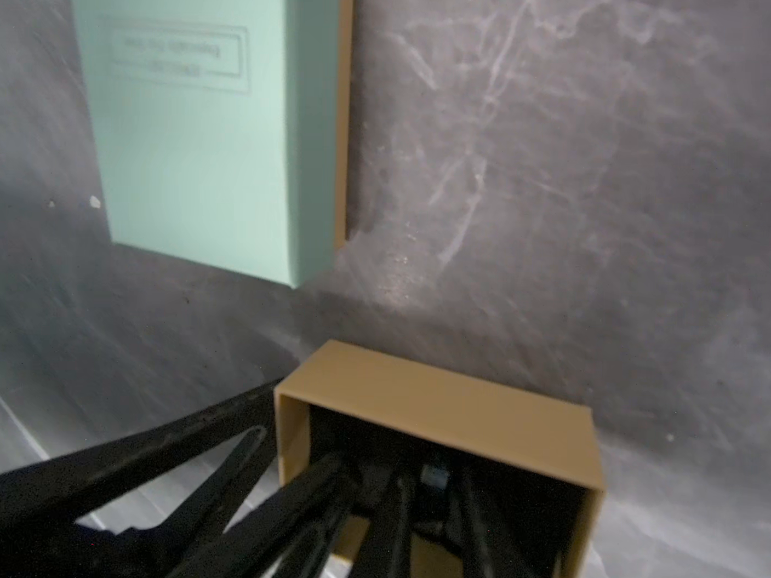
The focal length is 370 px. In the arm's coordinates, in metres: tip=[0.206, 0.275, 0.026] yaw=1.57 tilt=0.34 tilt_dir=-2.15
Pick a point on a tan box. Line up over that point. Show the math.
Tan box: pixel (441, 412)
Going straight down, the gripper lands at: (431, 478)
Error right in the picture ≈ 0.003 m
Error up in the picture ≈ 0.021 m
Picture right, in the arm's axes = (cos(yaw), sin(yaw)) = (cos(1.57), sin(1.57)) = (0.001, 1.000)
Picture up, in the arm's axes = (-sin(yaw), cos(yaw)) = (-1.000, 0.001)
Move = error right × picture right + error up × picture up = 0.003 × (0.001, 1.000) + 0.021 × (-1.000, 0.001) = (-0.021, 0.003) m
Target = tip + move = (0.206, 0.275) + (-0.021, 0.003) = (0.185, 0.278) m
Length of the move = √((-0.021)² + 0.003²) = 0.021 m
Already lined up (within 0.02 m)? 0.021 ≥ 0.02, so no
